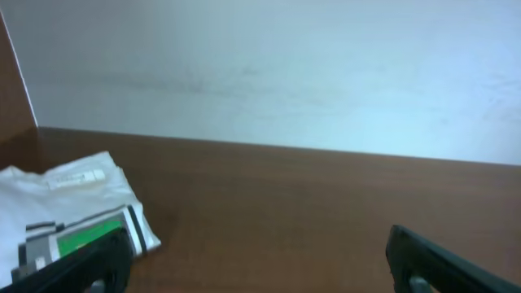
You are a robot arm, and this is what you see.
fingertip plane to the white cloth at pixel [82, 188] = 233 millimeters
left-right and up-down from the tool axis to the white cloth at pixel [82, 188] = left by 251 millimeters, down by 142 millimeters
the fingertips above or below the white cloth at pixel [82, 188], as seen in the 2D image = below
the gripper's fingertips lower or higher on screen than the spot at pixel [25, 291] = higher
